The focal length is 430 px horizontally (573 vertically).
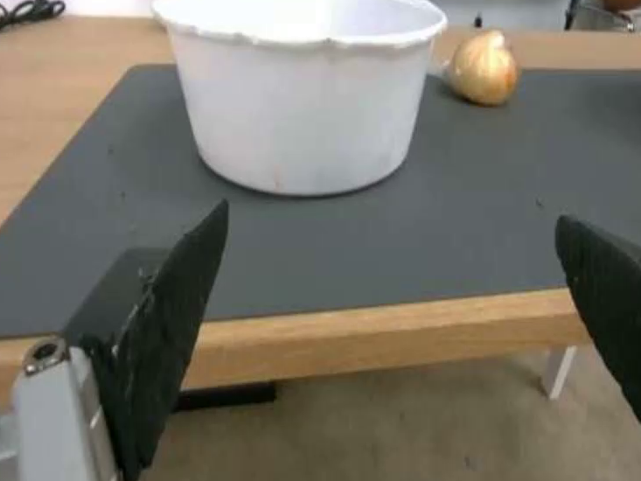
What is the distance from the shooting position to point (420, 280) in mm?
271

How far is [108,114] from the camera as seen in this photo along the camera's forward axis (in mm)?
455

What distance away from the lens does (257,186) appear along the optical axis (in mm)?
340

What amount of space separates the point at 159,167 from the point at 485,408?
1.100 m

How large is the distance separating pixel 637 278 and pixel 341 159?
25.0 cm

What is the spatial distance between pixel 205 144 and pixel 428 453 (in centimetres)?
96.8

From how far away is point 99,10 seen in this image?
2.599 feet

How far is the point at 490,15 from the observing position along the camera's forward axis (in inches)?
118.10

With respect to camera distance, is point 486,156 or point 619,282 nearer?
point 619,282

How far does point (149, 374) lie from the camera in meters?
0.093

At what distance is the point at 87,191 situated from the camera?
34.1 cm

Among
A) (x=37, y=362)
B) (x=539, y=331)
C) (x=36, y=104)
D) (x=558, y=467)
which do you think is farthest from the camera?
(x=558, y=467)

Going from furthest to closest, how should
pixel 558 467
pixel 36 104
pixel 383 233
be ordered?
pixel 558 467 → pixel 36 104 → pixel 383 233

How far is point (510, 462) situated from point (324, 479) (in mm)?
484

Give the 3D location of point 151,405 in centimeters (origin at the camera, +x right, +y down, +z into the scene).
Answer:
(-3.6, 2.6, 9.4)

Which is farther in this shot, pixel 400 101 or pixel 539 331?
pixel 400 101

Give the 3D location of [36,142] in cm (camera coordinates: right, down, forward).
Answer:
(-26.1, -6.8, 41.1)

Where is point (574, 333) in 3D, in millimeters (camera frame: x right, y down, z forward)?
(161, 45, 256)

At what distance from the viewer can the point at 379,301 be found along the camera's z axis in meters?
0.258

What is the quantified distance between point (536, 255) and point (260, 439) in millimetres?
984

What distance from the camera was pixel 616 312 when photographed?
96 millimetres

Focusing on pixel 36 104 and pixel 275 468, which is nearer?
pixel 36 104

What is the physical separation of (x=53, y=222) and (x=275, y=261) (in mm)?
161
